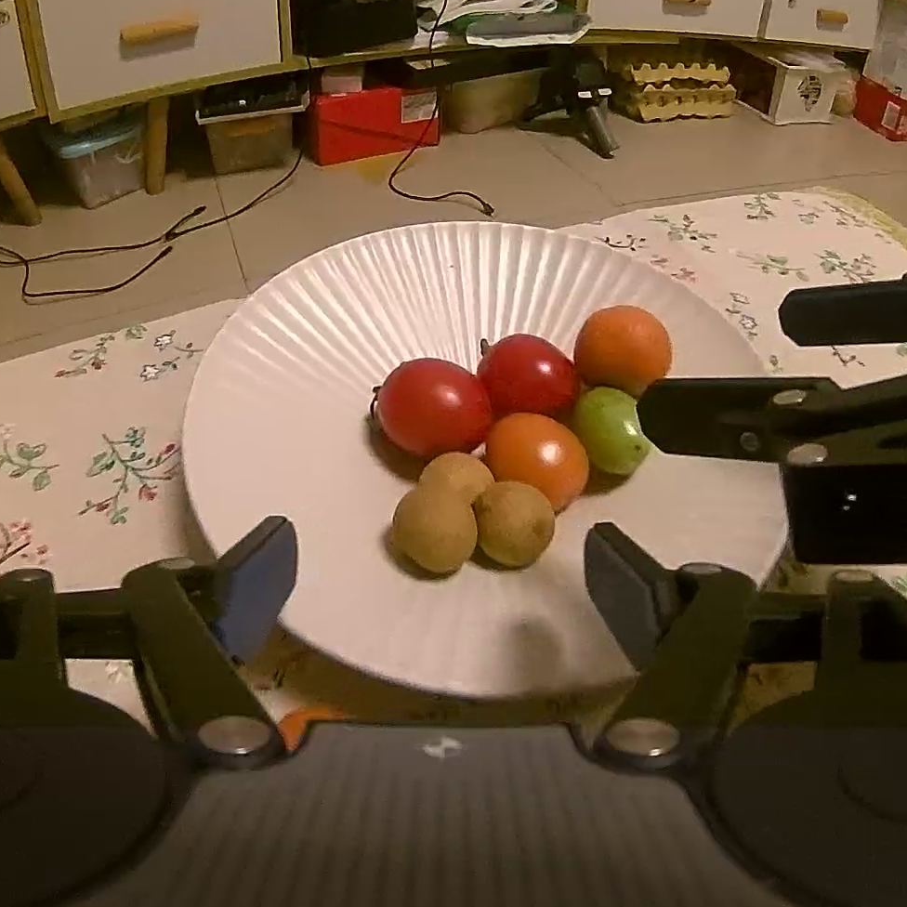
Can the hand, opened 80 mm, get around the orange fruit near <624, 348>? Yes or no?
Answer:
yes
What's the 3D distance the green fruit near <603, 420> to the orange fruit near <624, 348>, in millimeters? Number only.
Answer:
28
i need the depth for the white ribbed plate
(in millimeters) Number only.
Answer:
247
